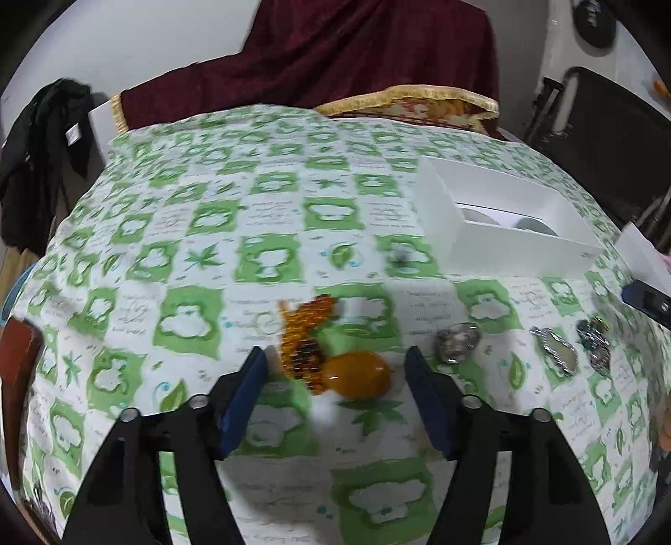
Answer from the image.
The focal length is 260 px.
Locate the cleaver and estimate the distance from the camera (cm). no cleaver in view
